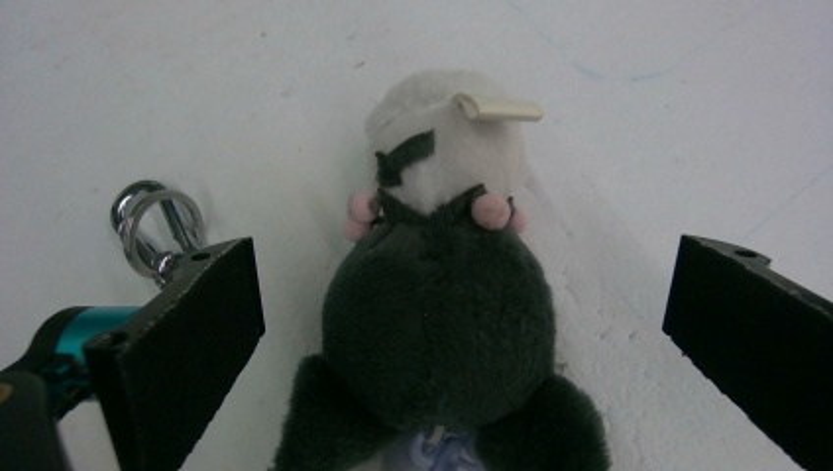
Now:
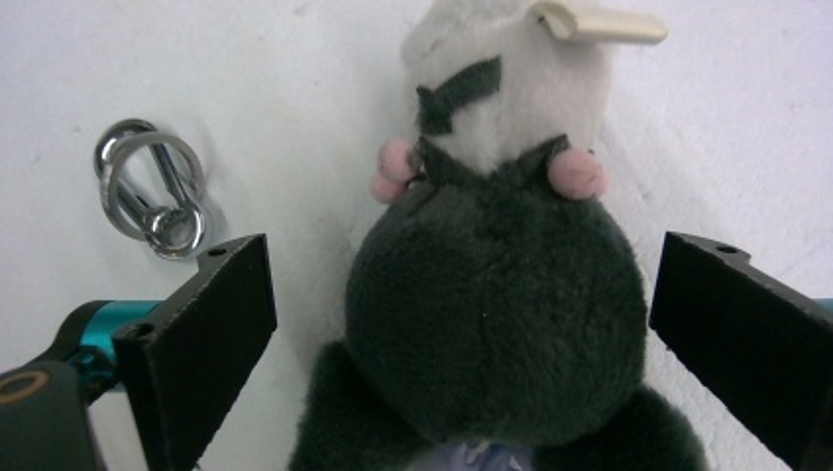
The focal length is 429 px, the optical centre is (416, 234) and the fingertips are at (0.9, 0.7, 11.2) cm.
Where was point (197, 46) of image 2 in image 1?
[201, 121]
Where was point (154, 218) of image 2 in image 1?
[161, 261]
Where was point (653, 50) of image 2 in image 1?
[567, 120]
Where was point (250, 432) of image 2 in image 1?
[237, 448]
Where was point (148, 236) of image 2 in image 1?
[155, 275]
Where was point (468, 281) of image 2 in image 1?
[413, 291]
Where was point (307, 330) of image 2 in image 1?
[290, 353]
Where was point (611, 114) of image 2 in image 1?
[537, 170]
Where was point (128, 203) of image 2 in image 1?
[139, 248]
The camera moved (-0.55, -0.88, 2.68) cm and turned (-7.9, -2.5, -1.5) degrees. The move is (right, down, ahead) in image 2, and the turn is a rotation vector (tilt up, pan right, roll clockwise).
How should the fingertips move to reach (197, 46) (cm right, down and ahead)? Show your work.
Match in image 1: (201, 121)
Lens distortion: small
Corrected for the turn = (201, 121) rotated by (7.9, 2.5, 1.5) degrees = (218, 52)
Disparity in x = 218 − 197 = 21 px
Pixels from centre = 218 − 416 = -198 px
Depth = (focal length × move right − pixels from centre × move ahead) ÷ disparity = (429 × (-0.55) − (-198) × 2.68) ÷ 21 = (-235.95 − (-530.64)) ÷ 21 = 294.69 ÷ 21 = 14.0 cm
Right of the camera = (x − centre x) × depth ÷ focal length = (197 − 416) × 14.0 ÷ 429 = -7.1 cm
Down from the camera = (y − centre y) × depth ÷ focal length = (46 − 234) × 14.0 ÷ 429 = -6.1 cm
Offset = (right, down, depth) − fingertips = (-7.1, -6.1, 14.0) − (0.9, 0.7, 11.2) = (-8.0, -6.8, 2.8) cm
If I closed now, would that point be between the fingertips? no
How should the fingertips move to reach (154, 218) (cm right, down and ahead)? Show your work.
Match in image 1: (161, 261)
Lens distortion: small
Corrected for the turn = (161, 261) rotated by (7.9, 2.5, 1.5) degrees = (185, 196)
Disparity in x = 185 − 154 = 31 px
Pixels from centre = 185 − 416 = -231 px
Depth = (focal length × move right − pixels from centre × move ahead) ÷ disparity = (429 × (-0.55) − (-231) × 2.68) ÷ 31 = (-235.95 − (-619.08)) ÷ 31 = 383.13 ÷ 31 = 12.4 cm
Right of the camera = (x − centre x) × depth ÷ focal length = (154 − 416) × 12.4 ÷ 429 = -7.6 cm
Down from the camera = (y − centre y) × depth ÷ focal length = (218 − 234) × 12.4 ÷ 429 = -0.5 cm
Offset = (right, down, depth) − fingertips = (-7.6, -0.5, 12.4) − (0.9, 0.7, 11.2) = (-8.5, -1.2, 1.2) cm
If I closed now, would that point be between the fingertips? no
